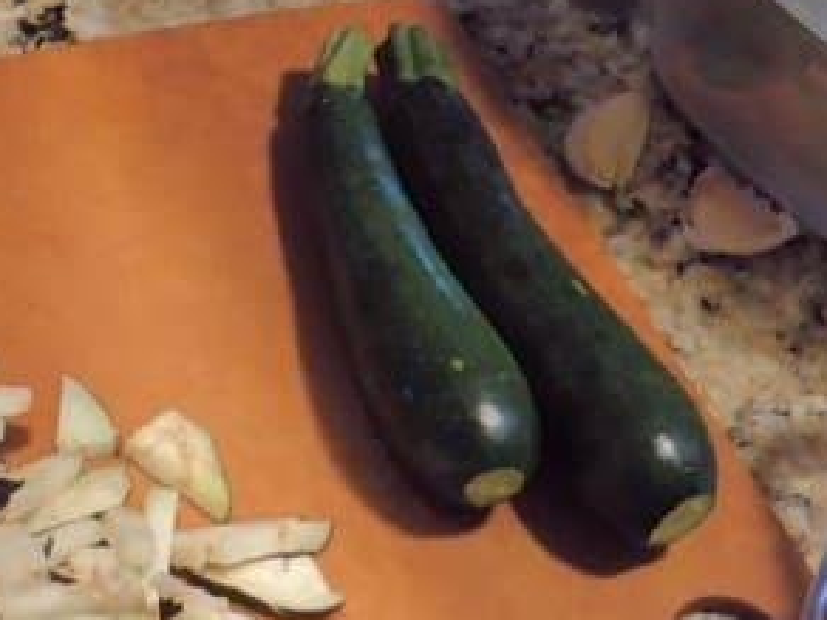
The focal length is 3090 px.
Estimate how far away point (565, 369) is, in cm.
84.8
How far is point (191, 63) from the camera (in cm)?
93.9
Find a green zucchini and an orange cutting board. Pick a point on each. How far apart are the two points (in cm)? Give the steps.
Green zucchini: at (548, 310), depth ~ 86.1 cm
Orange cutting board: at (15, 261), depth ~ 89.5 cm
Offset across the image ~ 14.9 cm
Depth offset = 89.5 - 86.1 = 3.4 cm
Total distance = sqrt(offset across the image**2 + depth offset**2) = sqrt(14.9**2 + 3.4**2) = 15.3 cm
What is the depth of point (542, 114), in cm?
95.1
